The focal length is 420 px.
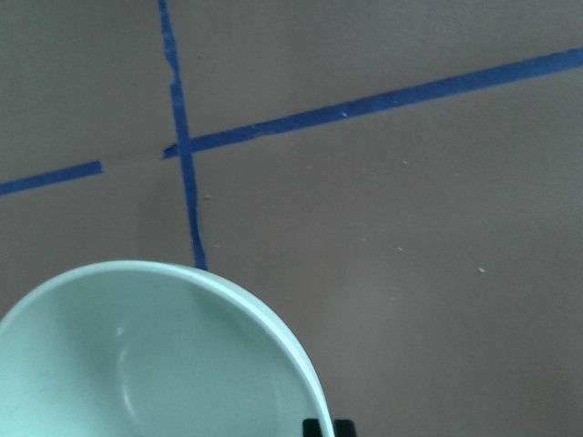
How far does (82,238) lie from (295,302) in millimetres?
176

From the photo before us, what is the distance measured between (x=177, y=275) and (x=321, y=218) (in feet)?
0.347

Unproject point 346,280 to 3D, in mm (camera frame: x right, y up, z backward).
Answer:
(33, -39, -260)

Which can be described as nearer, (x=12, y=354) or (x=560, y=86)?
(x=12, y=354)

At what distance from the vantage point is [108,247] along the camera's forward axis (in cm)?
31.6

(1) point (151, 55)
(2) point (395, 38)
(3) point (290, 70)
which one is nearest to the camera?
(2) point (395, 38)

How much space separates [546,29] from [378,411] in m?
0.236

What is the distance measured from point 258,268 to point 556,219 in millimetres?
175

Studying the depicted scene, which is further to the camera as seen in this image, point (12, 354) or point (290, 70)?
point (290, 70)

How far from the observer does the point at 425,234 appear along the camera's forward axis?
245mm

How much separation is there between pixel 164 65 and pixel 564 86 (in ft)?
0.817

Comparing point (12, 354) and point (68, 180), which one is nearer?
point (12, 354)

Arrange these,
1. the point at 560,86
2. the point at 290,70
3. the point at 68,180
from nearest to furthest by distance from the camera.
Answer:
1. the point at 560,86
2. the point at 290,70
3. the point at 68,180

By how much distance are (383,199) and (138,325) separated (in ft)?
0.495

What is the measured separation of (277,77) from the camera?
0.271 metres

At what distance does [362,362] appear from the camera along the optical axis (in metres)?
0.258

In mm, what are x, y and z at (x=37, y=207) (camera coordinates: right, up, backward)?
(-204, 8, -337)

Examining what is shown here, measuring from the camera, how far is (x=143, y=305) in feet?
0.625

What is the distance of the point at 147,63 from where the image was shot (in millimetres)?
302

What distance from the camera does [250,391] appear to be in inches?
7.50

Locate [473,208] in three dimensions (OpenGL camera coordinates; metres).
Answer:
(0.101, 0.005, -0.237)

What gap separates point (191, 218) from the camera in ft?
0.963

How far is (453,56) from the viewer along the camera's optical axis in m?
0.238
